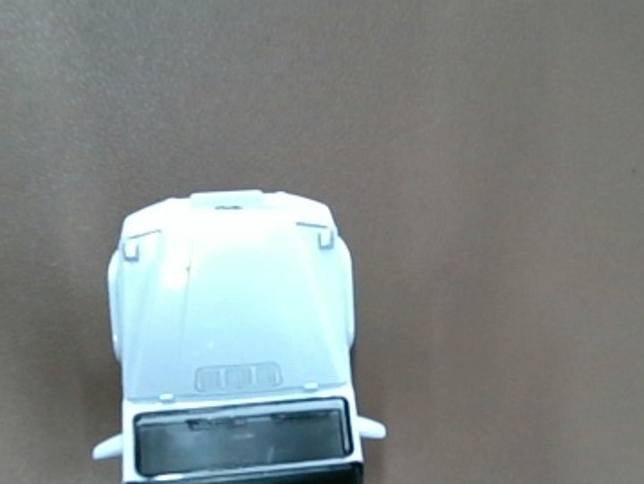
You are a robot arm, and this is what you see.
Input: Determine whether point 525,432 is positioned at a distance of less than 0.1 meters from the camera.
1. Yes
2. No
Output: 2
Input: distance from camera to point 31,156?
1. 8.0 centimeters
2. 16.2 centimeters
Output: 2
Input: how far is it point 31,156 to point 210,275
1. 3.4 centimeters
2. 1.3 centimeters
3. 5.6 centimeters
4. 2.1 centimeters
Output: 3
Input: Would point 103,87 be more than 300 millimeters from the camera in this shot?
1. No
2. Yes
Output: 1
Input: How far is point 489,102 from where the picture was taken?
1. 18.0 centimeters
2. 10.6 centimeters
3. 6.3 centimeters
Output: 1
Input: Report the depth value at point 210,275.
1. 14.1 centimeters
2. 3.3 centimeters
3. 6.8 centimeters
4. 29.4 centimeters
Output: 1
